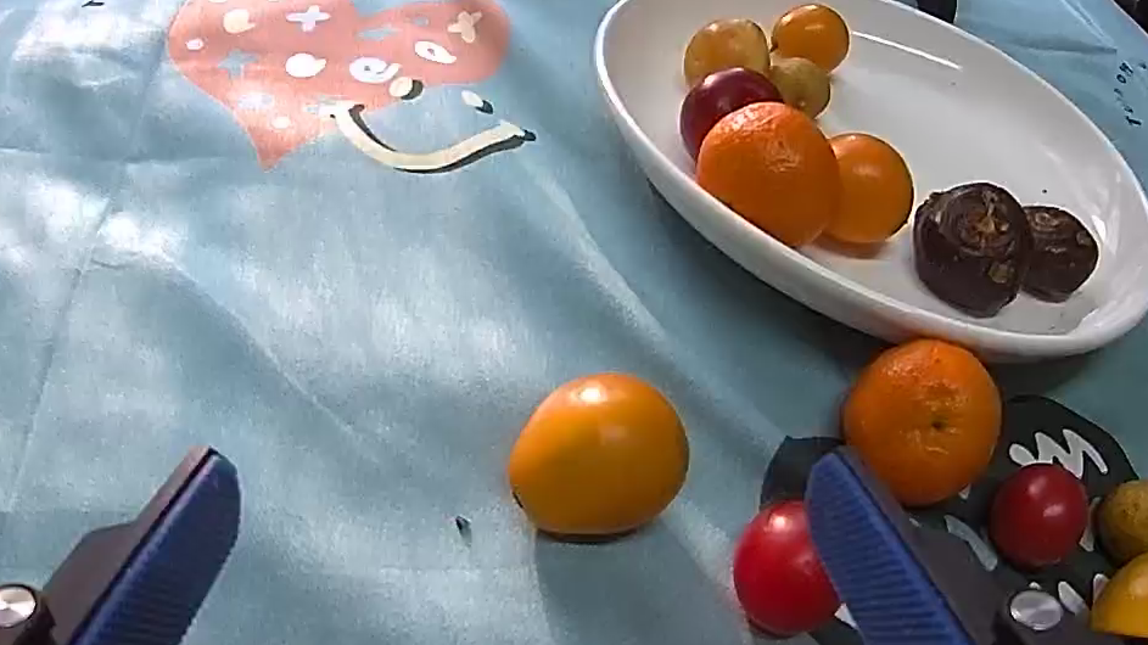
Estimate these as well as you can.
The orange-yellow fruit at (599, 458), as compared with the white plate at (997, 107), is found further to the left in the image.
The white plate at (997, 107) is the target; the vertical direction the orange-yellow fruit at (599, 458) needs to travel in the image is up.
The depth of the orange-yellow fruit at (599, 458) relative to the white plate at (997, 107), from the camera's perspective: closer.
